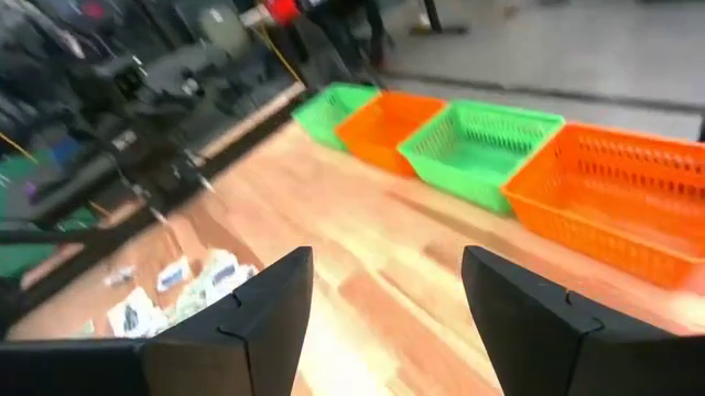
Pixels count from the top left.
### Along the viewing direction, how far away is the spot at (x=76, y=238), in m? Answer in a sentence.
The spot at (x=76, y=238) has a depth from the camera of 0.664 m.

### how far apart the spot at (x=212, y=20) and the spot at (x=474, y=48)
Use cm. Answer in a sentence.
The actual distance between the spot at (x=212, y=20) and the spot at (x=474, y=48) is close to 195.6 cm.

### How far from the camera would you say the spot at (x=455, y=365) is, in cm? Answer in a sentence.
The estimated depth of the spot at (x=455, y=365) from the camera is 28.7 cm.

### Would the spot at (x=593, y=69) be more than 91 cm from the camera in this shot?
yes

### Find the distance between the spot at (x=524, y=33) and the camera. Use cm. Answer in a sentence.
The estimated depth of the spot at (x=524, y=33) from the camera is 256.5 cm.

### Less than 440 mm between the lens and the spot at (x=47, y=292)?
no

